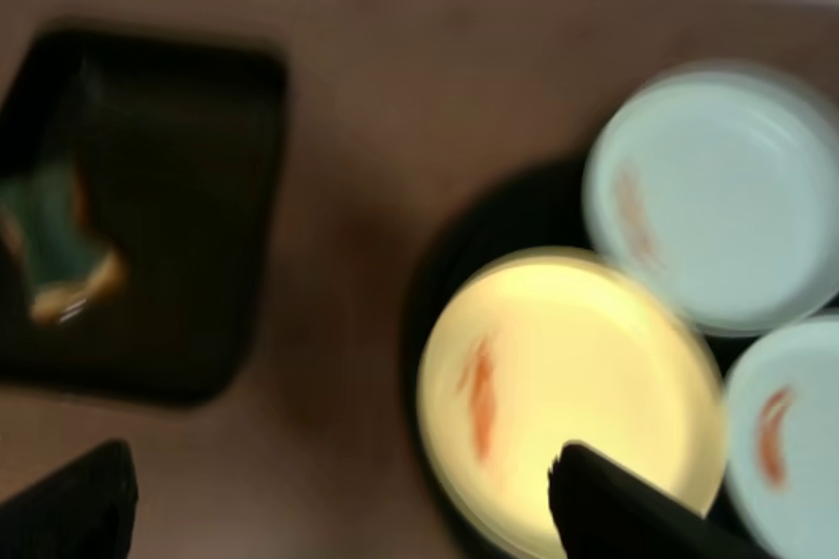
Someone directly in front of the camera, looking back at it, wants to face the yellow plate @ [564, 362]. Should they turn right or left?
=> left
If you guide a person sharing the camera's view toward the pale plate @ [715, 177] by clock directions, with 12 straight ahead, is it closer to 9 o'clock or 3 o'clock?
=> 3 o'clock
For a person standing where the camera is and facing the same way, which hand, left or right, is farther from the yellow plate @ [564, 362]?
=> left
